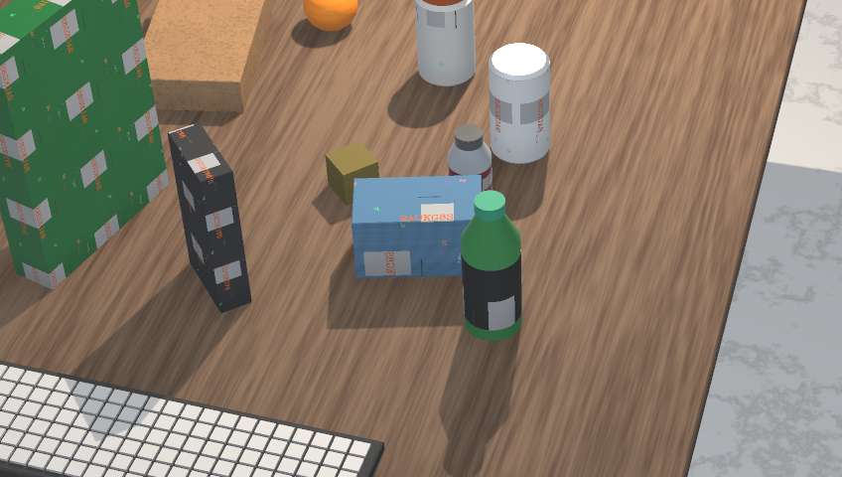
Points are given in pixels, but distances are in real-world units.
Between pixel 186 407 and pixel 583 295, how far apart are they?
420mm

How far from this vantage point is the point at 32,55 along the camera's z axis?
179.2cm

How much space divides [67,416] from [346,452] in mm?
275

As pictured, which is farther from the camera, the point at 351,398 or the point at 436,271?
the point at 436,271

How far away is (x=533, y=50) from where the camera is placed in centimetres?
201.8

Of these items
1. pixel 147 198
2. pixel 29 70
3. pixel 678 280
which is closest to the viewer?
pixel 29 70

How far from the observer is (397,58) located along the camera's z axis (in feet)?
7.299

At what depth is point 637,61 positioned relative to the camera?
2.198 m

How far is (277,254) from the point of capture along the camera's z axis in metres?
1.973

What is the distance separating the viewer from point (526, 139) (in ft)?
6.690

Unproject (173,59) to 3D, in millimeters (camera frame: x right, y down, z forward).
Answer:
(-287, -208, 2168)

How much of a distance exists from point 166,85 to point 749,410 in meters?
0.963

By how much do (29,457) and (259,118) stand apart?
55.5cm

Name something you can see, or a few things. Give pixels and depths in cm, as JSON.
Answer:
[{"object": "bottle", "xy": [491, 270], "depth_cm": 179.9}, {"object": "box", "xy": [206, 53], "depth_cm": 217.4}]

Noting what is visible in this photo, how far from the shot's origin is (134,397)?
5.914ft

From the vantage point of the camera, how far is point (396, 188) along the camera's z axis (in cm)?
192.6

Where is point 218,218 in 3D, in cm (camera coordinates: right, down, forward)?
(-19.8, -2.0, 183.1)

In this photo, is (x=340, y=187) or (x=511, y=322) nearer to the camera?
(x=511, y=322)
